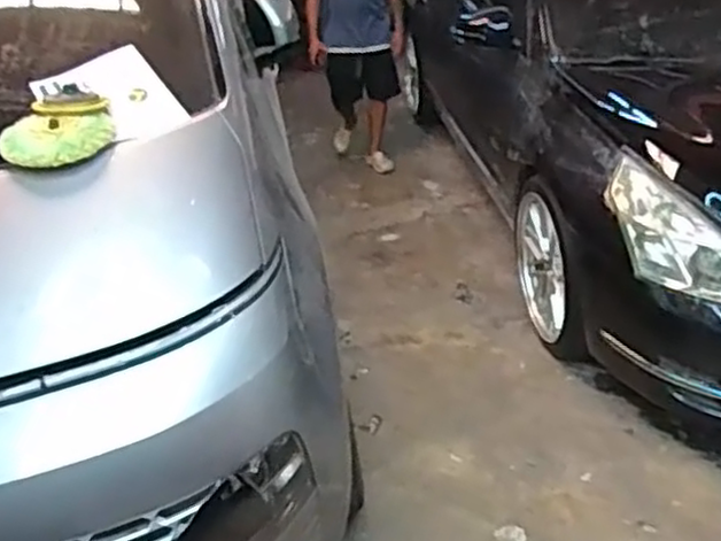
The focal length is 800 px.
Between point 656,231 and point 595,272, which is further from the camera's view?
point 595,272

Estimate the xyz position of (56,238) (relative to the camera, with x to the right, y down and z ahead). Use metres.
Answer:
(-0.751, -0.077, 1.924)

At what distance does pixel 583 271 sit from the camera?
2744 millimetres

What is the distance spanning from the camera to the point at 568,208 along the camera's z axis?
2739 mm

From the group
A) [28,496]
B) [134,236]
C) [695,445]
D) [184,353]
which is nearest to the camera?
[28,496]

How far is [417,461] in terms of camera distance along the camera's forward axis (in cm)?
266.5

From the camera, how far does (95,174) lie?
1.857m

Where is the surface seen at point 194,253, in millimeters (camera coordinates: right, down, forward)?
(-442, -44, 2079)

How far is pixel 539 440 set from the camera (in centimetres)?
274.6

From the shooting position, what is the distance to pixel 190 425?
1.626m

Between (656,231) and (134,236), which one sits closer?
(134,236)

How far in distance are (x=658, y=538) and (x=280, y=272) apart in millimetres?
1340

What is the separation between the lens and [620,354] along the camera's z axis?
270.7 cm

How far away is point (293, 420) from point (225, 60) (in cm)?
99.6

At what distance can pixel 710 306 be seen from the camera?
7.674 feet

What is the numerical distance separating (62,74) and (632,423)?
2.118 meters

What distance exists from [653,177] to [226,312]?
4.821 feet

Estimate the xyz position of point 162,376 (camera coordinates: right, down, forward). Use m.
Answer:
(-0.416, 0.220, 1.639)

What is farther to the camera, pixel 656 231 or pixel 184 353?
pixel 656 231

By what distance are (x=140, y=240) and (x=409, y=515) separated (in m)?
1.158

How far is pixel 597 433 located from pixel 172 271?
5.051 feet

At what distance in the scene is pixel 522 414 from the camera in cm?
287.9

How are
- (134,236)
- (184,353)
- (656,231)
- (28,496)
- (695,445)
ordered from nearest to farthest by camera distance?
1. (28,496)
2. (184,353)
3. (134,236)
4. (656,231)
5. (695,445)
